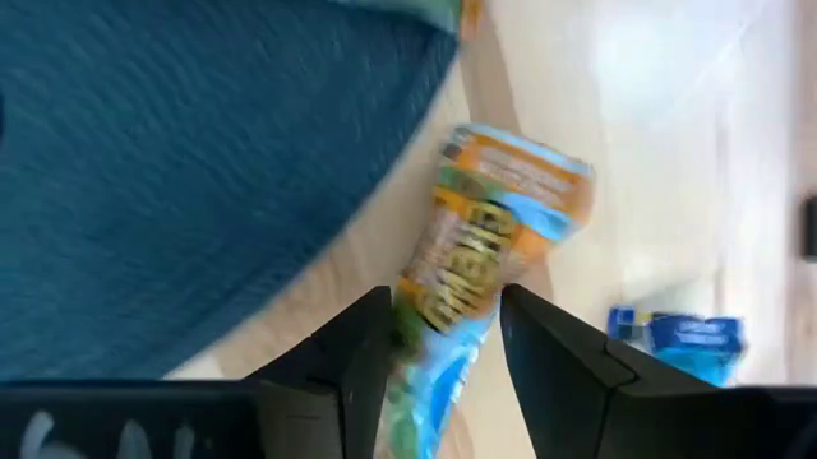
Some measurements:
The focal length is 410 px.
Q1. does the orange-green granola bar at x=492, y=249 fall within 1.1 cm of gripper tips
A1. no

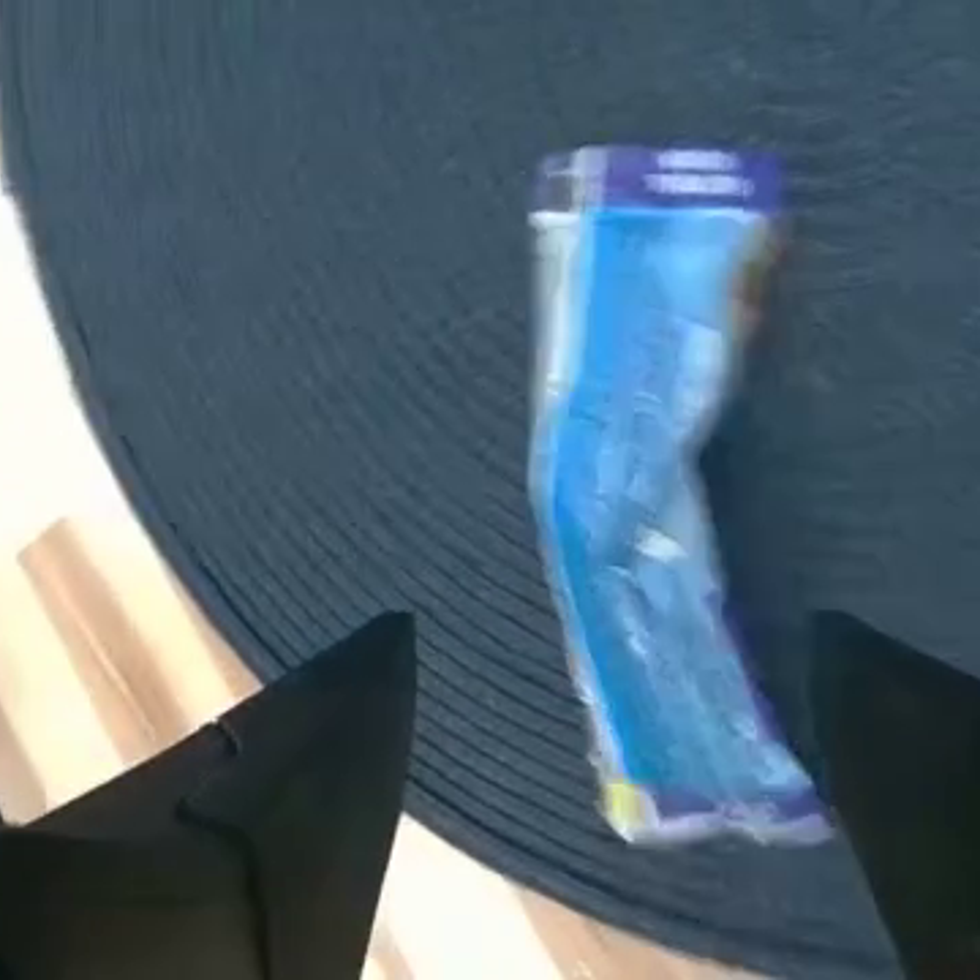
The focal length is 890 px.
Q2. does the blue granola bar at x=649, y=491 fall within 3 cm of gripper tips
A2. no

